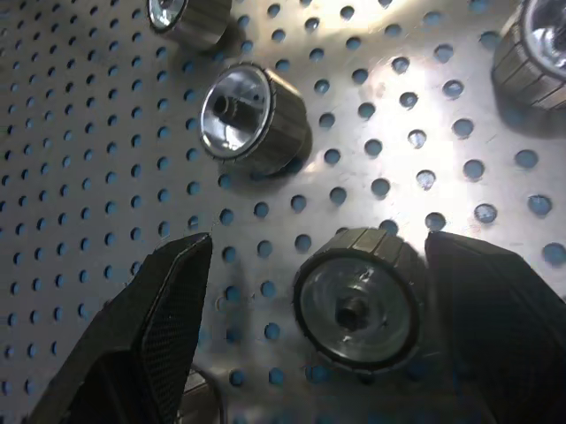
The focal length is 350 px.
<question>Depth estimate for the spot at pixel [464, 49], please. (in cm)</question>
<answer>I'd estimate 12.2cm.</answer>
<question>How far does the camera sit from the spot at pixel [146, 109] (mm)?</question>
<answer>I'd estimate 174mm.</answer>
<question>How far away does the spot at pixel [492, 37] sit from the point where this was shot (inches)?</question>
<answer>I'd say 4.7in.</answer>
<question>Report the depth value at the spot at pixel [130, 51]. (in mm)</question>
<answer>Somewhere near 186mm.</answer>
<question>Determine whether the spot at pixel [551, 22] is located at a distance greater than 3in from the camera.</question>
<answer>yep</answer>
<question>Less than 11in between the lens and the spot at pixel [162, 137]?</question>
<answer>yep</answer>
